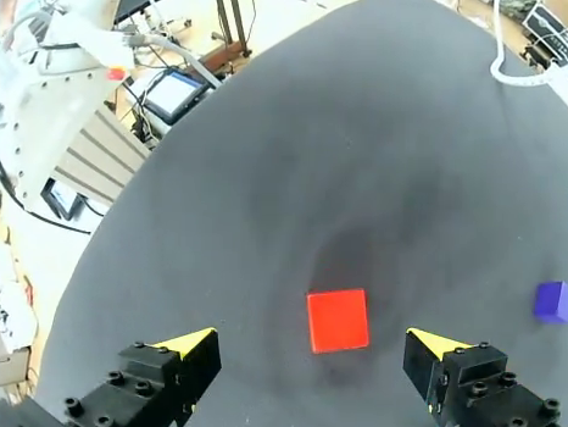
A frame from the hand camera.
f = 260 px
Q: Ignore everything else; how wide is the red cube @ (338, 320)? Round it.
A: 1 in
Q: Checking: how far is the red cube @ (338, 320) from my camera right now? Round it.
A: 5 in
